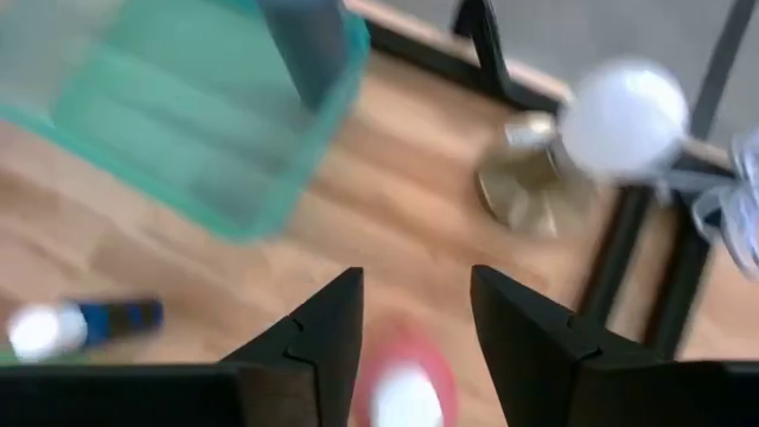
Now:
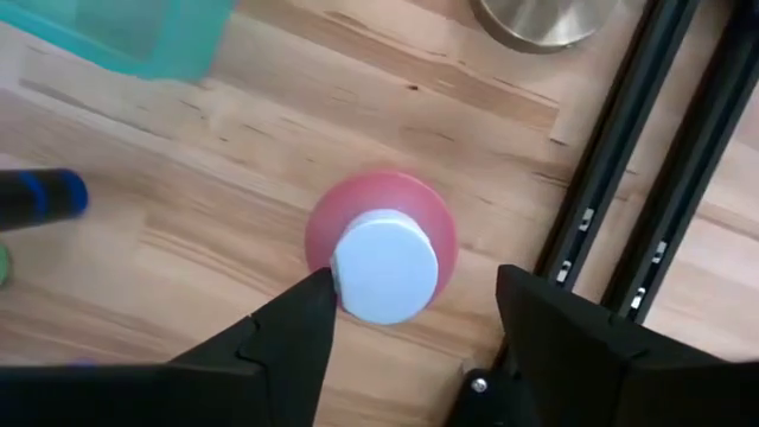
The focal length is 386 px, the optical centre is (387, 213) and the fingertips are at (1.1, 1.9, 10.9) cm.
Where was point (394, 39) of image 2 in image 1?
[418, 220]
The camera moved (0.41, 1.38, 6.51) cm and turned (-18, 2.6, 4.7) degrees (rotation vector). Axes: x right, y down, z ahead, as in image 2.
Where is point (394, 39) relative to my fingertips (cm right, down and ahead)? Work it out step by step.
In image 1: (418, 220)
Lens distortion: small
Without the rotation = (418, 220) rotated by (18, -2.6, -4.7) degrees = (397, 94)
Parallax in y = 94 − 39 = 55 px
Pixels from centre = 94 − 213 = -119 px
Depth = (focal length × move down − pixels from centre × move ahead) ÷ parallax = (386 × 1.38 − (-119) × 6.51) ÷ 55 = (532.68 − (-774.69)) ÷ 55 = 1307.37 ÷ 55 = 23.8 cm
Right of the camera = (x − centre x) × depth ÷ focal length = (394 − 387) × 23.8 ÷ 386 = 0.4 cm
Down from the camera = (y − centre y) × depth ÷ focal length = (39 − 213) × 23.8 ÷ 386 = -10.7 cm
From the fingertips = (right, down, depth) − fingertips = (0.4, -10.7, 23.8) − (1.1, 1.9, 10.9) = (-0.7, -12.6, 12.9) cm
If I closed now, would that point be between the fingertips? no
